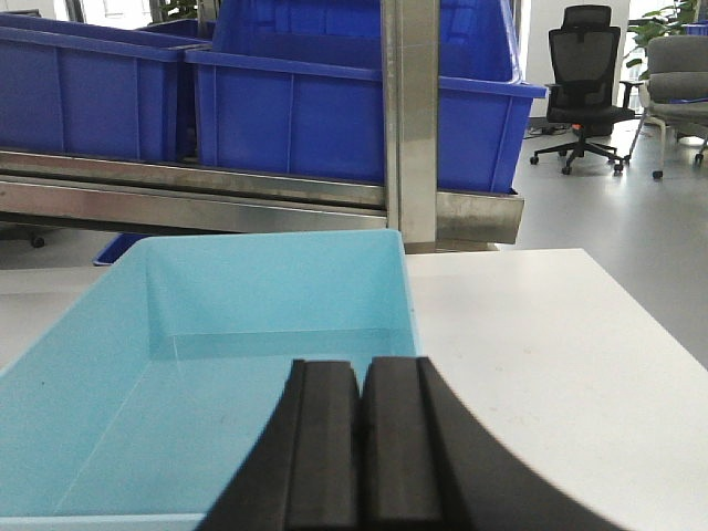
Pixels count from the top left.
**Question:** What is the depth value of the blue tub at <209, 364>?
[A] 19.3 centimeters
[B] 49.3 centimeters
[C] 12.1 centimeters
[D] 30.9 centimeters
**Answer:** B

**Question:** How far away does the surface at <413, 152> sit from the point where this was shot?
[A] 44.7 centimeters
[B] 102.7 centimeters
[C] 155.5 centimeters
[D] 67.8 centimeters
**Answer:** D

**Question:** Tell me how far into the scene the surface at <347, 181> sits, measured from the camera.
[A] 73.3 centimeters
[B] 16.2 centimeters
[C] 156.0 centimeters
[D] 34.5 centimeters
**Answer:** A

